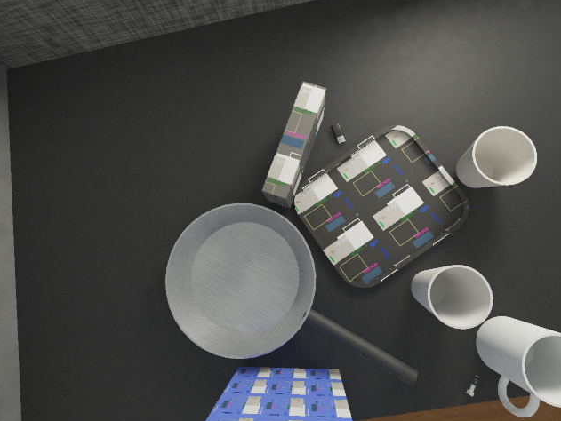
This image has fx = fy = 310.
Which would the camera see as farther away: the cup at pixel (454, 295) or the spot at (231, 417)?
the cup at pixel (454, 295)
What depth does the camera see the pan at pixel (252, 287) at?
about 52.5 centimetres
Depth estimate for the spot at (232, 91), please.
about 58.4 centimetres
